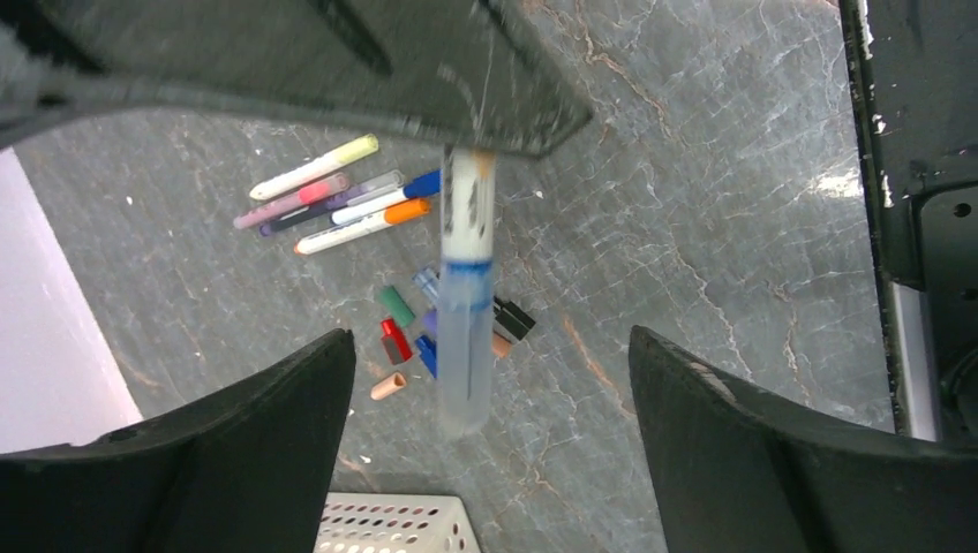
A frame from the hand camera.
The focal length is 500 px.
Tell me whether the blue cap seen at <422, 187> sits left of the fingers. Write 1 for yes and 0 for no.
1
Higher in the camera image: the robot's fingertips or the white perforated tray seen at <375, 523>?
the robot's fingertips
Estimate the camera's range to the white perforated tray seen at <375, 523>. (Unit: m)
0.395 m
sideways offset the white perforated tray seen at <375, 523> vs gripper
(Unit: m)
0.095 m to the left
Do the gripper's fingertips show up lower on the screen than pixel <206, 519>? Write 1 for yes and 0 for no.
0
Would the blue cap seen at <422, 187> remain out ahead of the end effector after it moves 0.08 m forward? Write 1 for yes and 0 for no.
1
